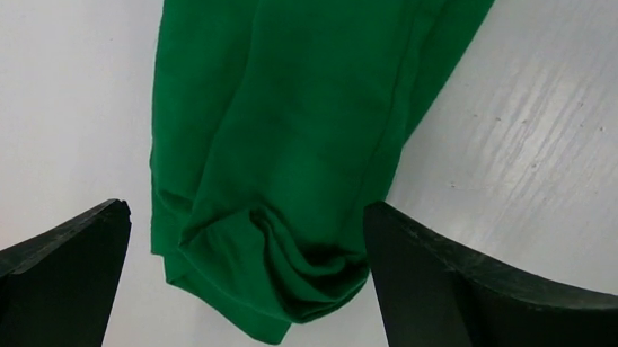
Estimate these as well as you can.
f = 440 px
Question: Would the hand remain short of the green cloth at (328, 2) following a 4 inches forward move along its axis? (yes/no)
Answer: no

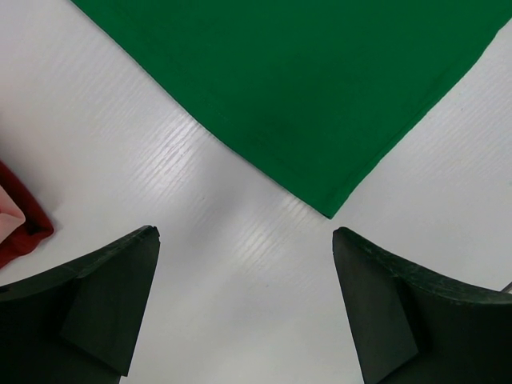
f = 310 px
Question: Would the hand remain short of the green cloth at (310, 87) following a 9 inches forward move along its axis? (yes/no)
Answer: no

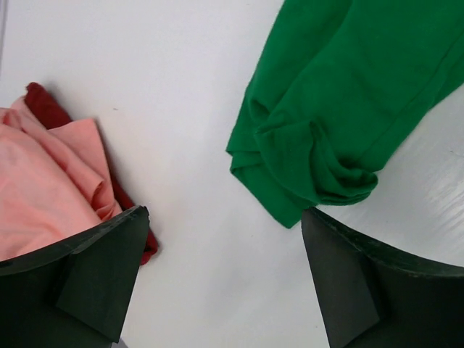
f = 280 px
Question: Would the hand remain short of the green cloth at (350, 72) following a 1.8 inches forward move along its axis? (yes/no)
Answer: yes

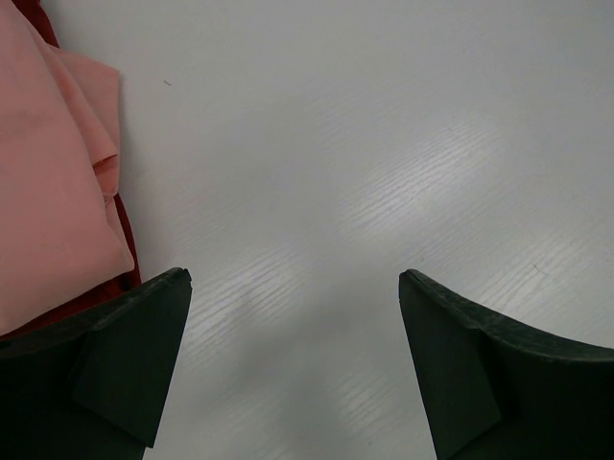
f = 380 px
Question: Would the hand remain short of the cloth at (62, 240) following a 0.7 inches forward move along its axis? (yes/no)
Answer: yes

